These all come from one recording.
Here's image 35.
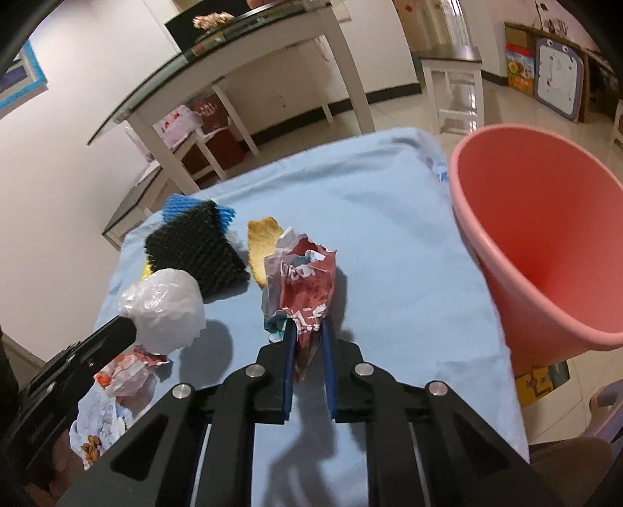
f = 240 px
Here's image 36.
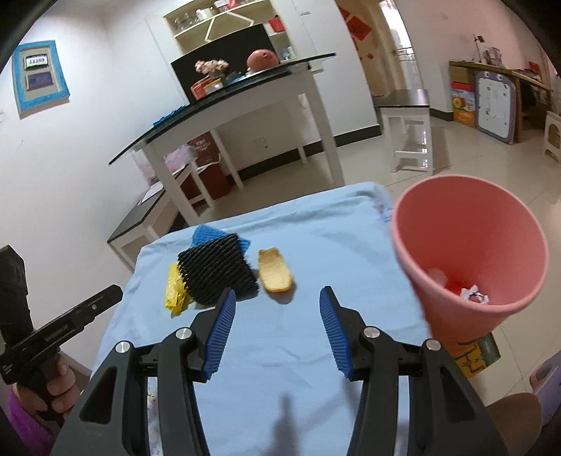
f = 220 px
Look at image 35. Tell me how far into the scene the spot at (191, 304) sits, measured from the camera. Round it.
5 inches
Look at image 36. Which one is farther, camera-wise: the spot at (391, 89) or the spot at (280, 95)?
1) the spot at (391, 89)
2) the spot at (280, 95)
1
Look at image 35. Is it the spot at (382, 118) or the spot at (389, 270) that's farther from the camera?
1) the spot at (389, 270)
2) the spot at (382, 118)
2
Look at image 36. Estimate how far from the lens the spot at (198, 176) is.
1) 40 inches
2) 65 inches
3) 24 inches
2
